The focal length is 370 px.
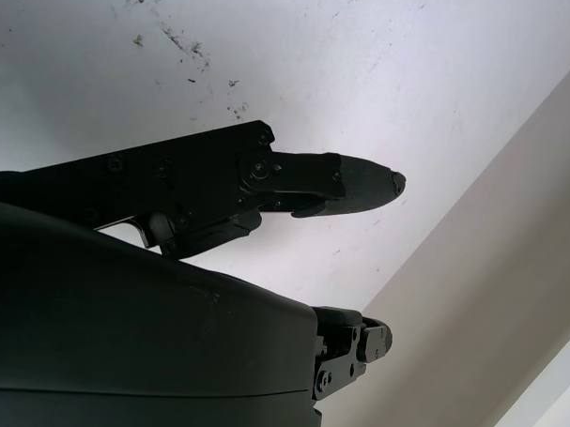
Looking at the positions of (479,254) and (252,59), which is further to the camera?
(479,254)

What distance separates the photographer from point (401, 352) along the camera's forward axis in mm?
568

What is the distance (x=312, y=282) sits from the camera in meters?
0.40

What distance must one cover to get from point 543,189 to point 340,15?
0.52 metres

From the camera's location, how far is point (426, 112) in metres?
0.37

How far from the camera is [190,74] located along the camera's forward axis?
194 mm

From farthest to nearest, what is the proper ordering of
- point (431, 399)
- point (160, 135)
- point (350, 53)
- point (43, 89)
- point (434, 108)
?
point (431, 399)
point (434, 108)
point (350, 53)
point (160, 135)
point (43, 89)

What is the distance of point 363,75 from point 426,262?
1.237 ft

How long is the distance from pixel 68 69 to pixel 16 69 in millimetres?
18

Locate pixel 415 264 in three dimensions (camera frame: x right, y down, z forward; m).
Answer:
(0.202, 0.079, 0.569)

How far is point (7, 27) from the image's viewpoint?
0.14m

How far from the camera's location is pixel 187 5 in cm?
17.4

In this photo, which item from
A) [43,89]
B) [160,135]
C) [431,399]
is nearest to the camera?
[43,89]

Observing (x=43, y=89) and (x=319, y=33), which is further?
(x=319, y=33)

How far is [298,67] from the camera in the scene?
236mm

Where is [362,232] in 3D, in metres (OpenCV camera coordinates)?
(0.087, 0.021, 0.416)

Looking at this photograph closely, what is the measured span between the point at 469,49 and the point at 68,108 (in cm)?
36.1

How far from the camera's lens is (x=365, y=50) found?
0.876 ft

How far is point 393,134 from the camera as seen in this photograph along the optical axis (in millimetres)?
351

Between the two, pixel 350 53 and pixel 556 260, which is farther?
pixel 556 260

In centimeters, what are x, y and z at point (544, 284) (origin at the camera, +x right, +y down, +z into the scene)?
(40.5, 11.2, 56.8)

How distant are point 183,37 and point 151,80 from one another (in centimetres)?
2.6

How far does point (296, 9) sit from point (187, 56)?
0.07 meters
